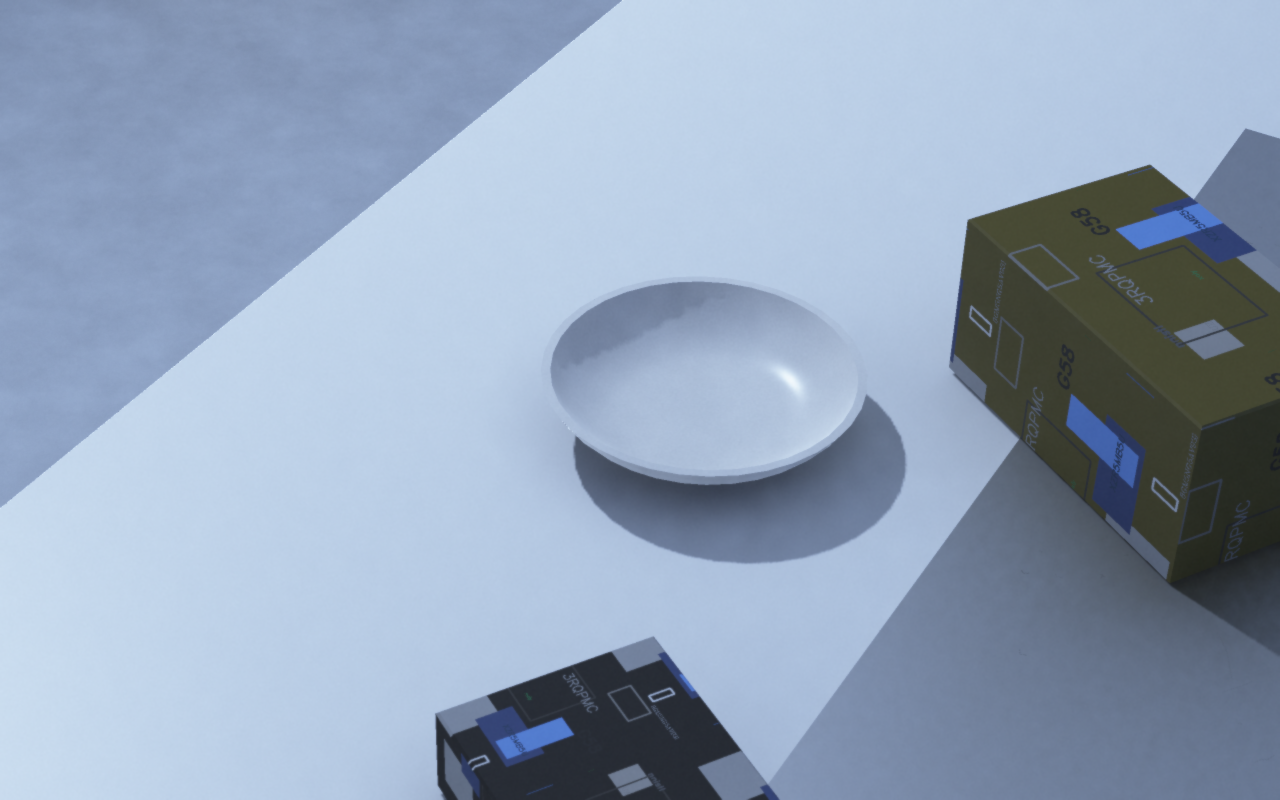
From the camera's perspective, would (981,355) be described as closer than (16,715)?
No

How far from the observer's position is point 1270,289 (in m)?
0.801

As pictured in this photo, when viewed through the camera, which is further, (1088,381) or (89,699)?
(1088,381)

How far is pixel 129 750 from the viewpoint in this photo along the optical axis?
28.37 inches

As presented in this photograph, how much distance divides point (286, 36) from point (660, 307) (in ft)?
5.286

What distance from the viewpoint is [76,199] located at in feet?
7.187

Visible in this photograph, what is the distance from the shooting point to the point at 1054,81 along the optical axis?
101.6cm

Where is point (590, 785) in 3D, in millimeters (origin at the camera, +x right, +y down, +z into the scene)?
(-13, 101, 673)

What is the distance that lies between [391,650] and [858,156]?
312mm

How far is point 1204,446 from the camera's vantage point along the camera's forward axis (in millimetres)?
752

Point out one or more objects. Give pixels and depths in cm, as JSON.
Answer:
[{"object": "bowl", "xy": [704, 379], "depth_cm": 85.3}]

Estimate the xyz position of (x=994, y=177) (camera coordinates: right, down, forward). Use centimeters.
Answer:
(13.2, -8.3, 96.1)

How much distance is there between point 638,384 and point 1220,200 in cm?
24.6

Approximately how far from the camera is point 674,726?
0.691m

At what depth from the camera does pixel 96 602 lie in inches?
30.22

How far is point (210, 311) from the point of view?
2071 millimetres

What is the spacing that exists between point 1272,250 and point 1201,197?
3.9cm

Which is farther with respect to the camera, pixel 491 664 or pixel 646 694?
pixel 491 664
